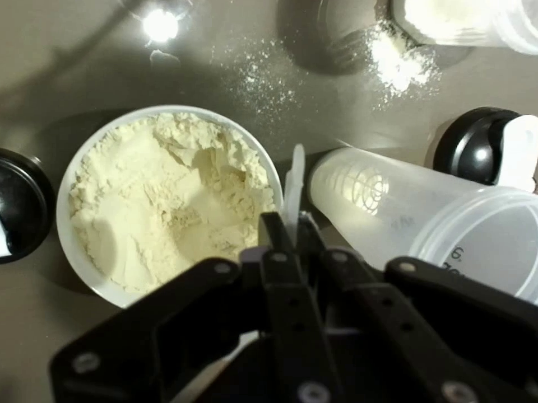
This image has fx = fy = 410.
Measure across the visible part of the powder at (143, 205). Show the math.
Physical size ≈ 14.0 cm
Edges: (76, 230), (259, 162)
Size in pixels = sqrt((259 - 76)^2 + (230 - 162)^2) = 195 px
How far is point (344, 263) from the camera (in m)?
0.12
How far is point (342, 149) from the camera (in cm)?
37.3
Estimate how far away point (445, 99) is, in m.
0.38
